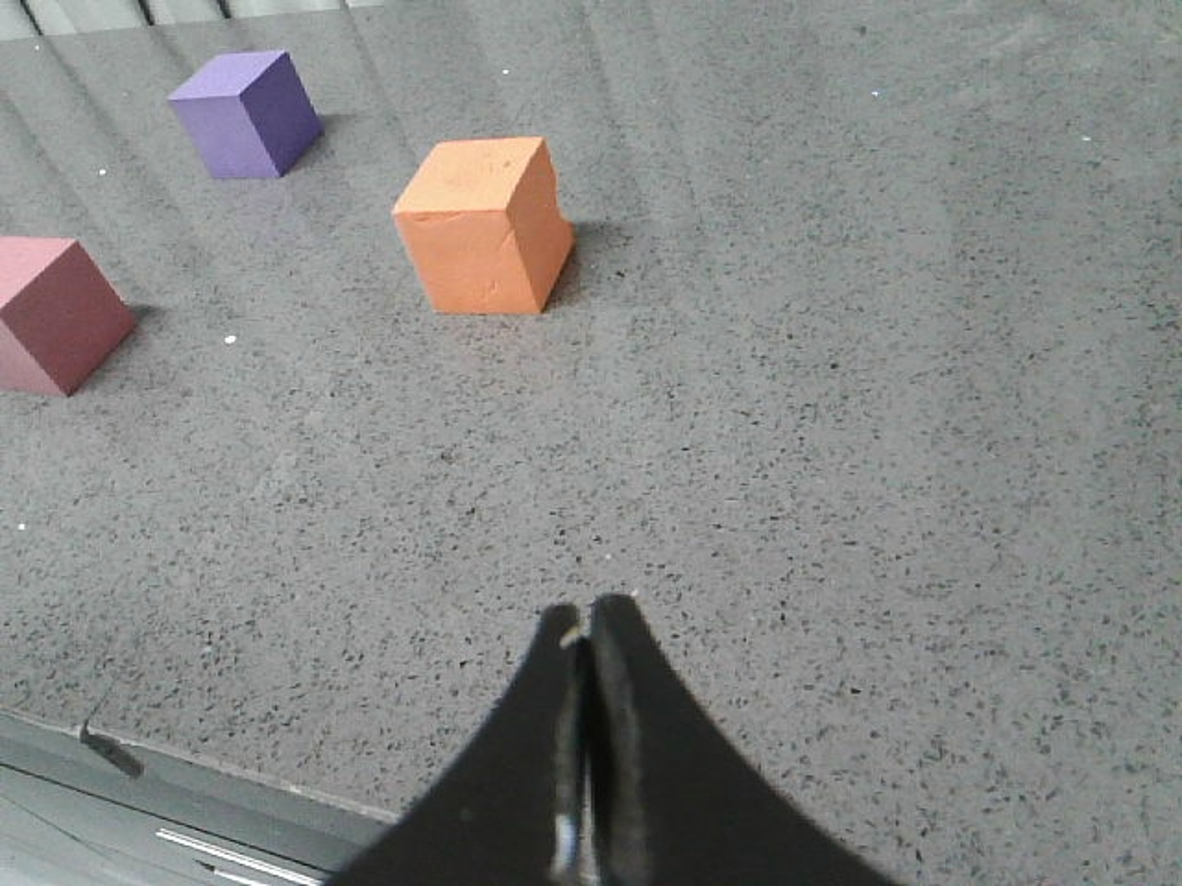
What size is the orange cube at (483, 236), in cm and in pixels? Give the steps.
Actual size ≈ 8.3 cm
Endpoints: (477, 141), (488, 313)
Size in pixels = √((488 − 477)² + (313 − 141)²) = 172 px
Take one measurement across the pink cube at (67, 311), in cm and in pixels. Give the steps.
Actual size ≈ 8.0 cm
Endpoints: (67, 240), (67, 394)
Size in pixels = 394 − 240 = 154 px
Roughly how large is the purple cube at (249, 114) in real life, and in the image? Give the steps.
Actual size ≈ 9.1 cm
Endpoints: (216, 56), (284, 175)
Size in pixels = √((284 − 216)² + (175 − 56)²) = 137 px
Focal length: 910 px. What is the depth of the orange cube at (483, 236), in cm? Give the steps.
Depth = focal length × actual size / size in pixels = 910 × 8.3 / 172 = 43.9 cm
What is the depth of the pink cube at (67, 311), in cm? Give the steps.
Depth = focal length × actual size / size in pixels = 910 × 8.0 / 154 = 47.3 cm
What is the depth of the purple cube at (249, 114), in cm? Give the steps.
Depth = focal length × actual size / size in pixels = 910 × 9.1 / 137 = 60.4 cm
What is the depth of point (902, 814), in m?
0.255
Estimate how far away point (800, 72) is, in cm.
55.6
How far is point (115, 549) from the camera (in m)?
0.399
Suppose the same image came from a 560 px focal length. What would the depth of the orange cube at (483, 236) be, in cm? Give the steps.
Depth = focal length × actual size / size in pixels = 560 × 8.3 / 172 = 27.0 cm
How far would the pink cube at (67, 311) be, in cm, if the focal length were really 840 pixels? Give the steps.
Depth = focal length × actual size / size in pixels = 840 × 8.0 / 154 = 43.6 cm
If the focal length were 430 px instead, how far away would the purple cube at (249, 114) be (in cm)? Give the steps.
Depth = focal length × actual size / size in pixels = 430 × 9.1 / 137 = 28.6 cm
